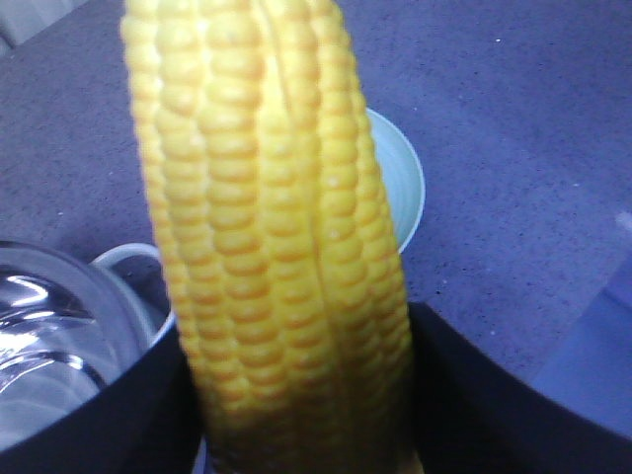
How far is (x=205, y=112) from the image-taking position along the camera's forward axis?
8.0 cm

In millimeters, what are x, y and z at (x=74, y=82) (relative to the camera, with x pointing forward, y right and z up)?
(547, -251, 151)

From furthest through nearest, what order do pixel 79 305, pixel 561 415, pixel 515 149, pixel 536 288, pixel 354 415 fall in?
pixel 515 149 > pixel 536 288 > pixel 79 305 > pixel 354 415 > pixel 561 415

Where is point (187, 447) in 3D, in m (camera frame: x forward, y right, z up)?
(0.094, -0.022, -0.044)

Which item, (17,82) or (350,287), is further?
(17,82)

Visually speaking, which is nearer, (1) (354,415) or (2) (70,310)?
(1) (354,415)

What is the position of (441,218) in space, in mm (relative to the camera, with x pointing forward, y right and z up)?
(430, 123, 0)

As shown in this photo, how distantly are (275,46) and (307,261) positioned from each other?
1.44 inches

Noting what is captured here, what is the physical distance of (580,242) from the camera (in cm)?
41.1

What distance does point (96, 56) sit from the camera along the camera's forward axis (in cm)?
56.1

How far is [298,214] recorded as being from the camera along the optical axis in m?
0.084

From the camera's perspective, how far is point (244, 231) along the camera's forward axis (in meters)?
0.083

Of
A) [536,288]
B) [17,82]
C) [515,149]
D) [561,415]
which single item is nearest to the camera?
[561,415]

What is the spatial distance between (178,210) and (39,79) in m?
0.565

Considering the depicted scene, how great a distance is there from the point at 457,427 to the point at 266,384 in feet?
0.111

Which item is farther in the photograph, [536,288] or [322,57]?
[536,288]

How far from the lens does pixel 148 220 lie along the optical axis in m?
0.456

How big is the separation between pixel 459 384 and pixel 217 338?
43 mm

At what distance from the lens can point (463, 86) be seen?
489 millimetres

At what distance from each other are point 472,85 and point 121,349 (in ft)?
1.312

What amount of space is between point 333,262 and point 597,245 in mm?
401

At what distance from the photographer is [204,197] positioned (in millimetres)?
83

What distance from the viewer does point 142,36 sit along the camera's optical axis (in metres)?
0.081
